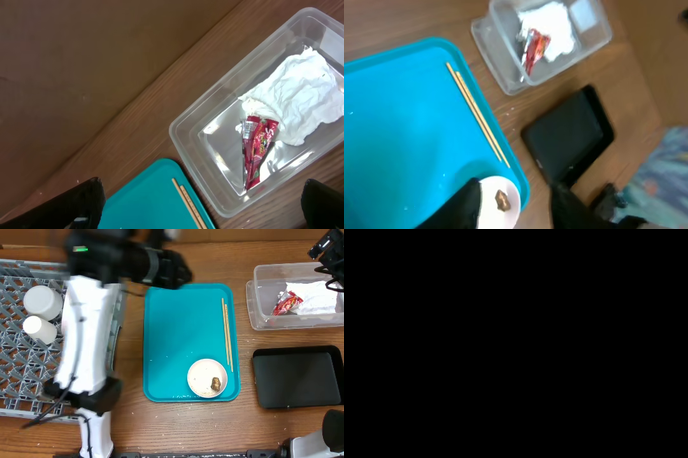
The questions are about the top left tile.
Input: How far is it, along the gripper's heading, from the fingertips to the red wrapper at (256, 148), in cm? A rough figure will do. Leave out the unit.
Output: 23
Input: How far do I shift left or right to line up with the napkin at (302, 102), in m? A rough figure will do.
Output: 0.18 to the right
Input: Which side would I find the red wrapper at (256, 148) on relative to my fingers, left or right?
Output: right
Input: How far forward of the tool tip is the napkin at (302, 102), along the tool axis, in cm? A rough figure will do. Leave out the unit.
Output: 27
